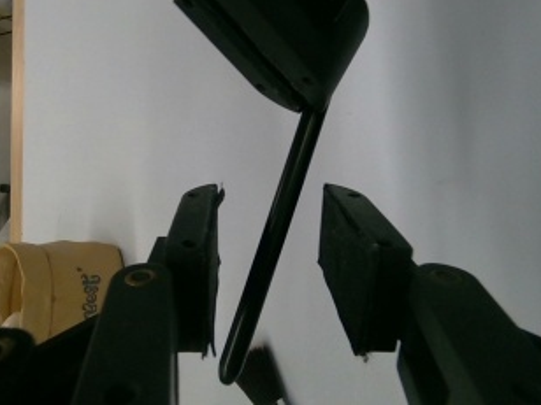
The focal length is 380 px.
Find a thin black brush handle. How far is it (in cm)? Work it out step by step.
Position in the image: (311, 120)
Opposite edges: (225, 383), (315, 110)
Span in pixels = sqrt((315 - 225)**2 + (383 - 110)**2) = 287 px
Real span ~ 6.8 cm
Distance = focal length * real span / span in pixels = 380 * 6.8 / 287 = 9.0 cm
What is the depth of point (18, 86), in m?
0.515
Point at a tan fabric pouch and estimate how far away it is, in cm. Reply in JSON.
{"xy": [48, 277], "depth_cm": 25.1}
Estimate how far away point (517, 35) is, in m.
0.139
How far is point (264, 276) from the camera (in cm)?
9.4
